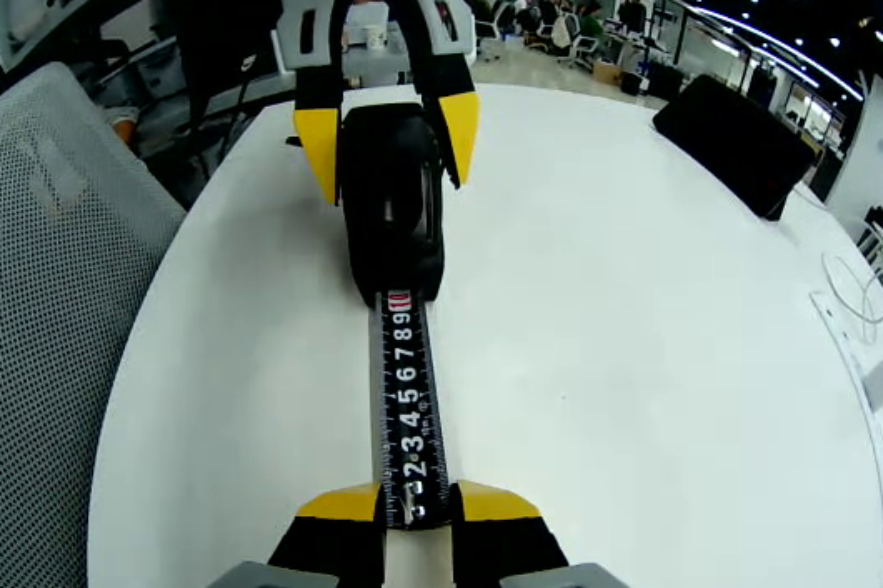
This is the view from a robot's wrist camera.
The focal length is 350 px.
**Quick check: width of the black tape measure at <415, 477>? In inches, please. Reply in plain English.**
The black tape measure at <415, 477> is approximately 1 in in width.

**The black tape measure at <415, 477> — depth? In inches, please. Reply in plain English.**
The depth at the black tape measure at <415, 477> is 5 in.

